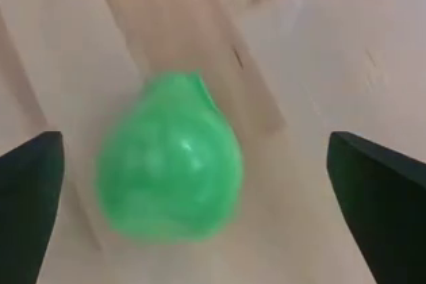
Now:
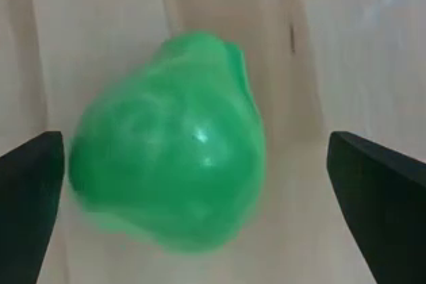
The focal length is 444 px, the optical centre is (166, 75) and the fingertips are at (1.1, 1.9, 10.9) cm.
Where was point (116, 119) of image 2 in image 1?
[122, 152]
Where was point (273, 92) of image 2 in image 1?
[235, 101]
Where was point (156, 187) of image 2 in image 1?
[167, 190]
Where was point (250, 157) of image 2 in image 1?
[227, 151]
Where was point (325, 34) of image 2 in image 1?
[260, 46]
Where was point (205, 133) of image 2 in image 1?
[189, 143]
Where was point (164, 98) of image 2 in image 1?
[151, 125]
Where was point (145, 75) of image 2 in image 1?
[134, 114]
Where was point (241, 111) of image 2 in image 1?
[211, 121]
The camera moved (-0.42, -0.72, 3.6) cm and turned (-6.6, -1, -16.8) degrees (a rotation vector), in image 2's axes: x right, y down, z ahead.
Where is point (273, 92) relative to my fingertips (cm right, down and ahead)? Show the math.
Match in image 1: (235, 101)
Lens distortion: small
Without the rotation = (235, 101) rotated by (6.6, 1, 16.8) degrees = (240, 71)
Disparity in x = 240 - 273 = -33 px
Pixels from centre = 240 - 166 = 74 px
Depth = (focal length * move right - pixels from centre * move ahead) / disparity = (444 * (-0.42) - 74 * 3.6) / (-33) = (-186.48 - 266.4) / (-33) = -452.88 / (-33) = 13.7 cm
Right of the camera = (x - centre x) * depth / focal length = (273 - 166) * 13.7 / 444 = 3.3 cm
Down from the camera = (y - centre y) * depth / focal length = (92 - 75) * 13.7 / 444 = 0.5 cm
From the fingertips = (right, down, depth) - fingertips = (3.3, 0.5, 13.7) - (1.1, 1.9, 10.9) = (2.2, -1.4, 2.8) cm
Would closing now pinch that exact spot? no
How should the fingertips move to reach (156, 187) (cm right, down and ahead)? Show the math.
Match in image 1: (167, 190)
Lens distortion: small
Without the rotation = (167, 190) rotated by (6.6, 1, 16.8) degrees = (149, 134)
Disparity in y = 134 - 187 = -53 px
Pixels from centre = 134 - 75 = 59 px
Depth = (focal length * move down - pixels from centre * move ahead) / disparity = (444 * (-0.72) - 59 * 3.6) / (-53) = (-319.68 - 212.4) / (-53) = -532.08 / (-53) = 10.0 cm
Right of the camera = (x - centre x) * depth / focal length = (156 - 166) * 10.0 / 444 = -0.2 cm
Down from the camera = (y - centre y) * depth / focal length = (187 - 75) * 10.0 / 444 = 2.5 cm
From the fingertips = (right, down, depth) - fingertips = (-0.2, 2.5, 10.0) - (1.1, 1.9, 10.9) = (-1.3, 0.6, -0.9) cm
Would closing now pinch that exact spot? yes
